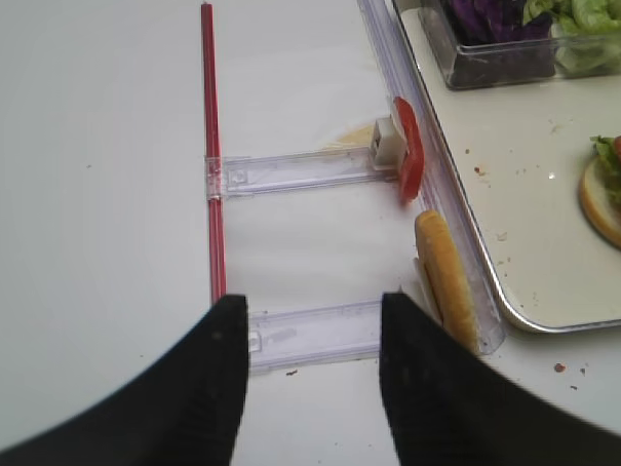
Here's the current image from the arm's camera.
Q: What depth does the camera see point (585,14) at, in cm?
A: approx. 46.0 cm
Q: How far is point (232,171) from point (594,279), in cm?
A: approx. 27.8 cm
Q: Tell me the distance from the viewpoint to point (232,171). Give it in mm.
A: approx. 405 mm
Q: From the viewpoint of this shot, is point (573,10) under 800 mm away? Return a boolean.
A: true
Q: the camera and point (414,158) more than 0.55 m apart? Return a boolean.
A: false
